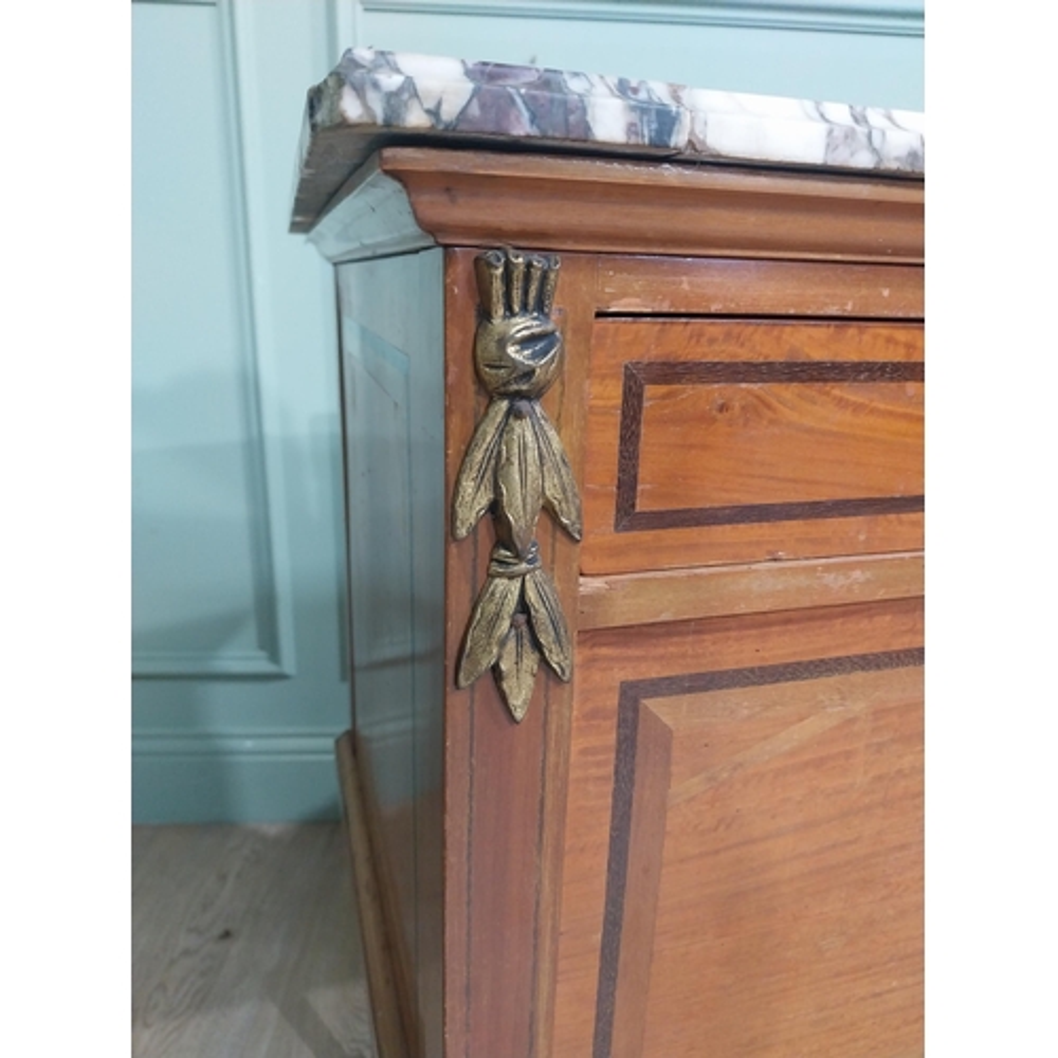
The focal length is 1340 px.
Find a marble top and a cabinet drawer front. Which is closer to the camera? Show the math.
Marble top: pixel (576, 119), depth ≈ 53.5 cm
Cabinet drawer front: pixel (752, 441), depth ≈ 63.1 cm
Depths: 53.5 < 63.1
Answer: marble top
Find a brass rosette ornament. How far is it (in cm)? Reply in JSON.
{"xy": [517, 479], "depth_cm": 58.6}
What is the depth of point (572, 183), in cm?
55.1
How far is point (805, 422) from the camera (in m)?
0.642
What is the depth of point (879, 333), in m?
0.647
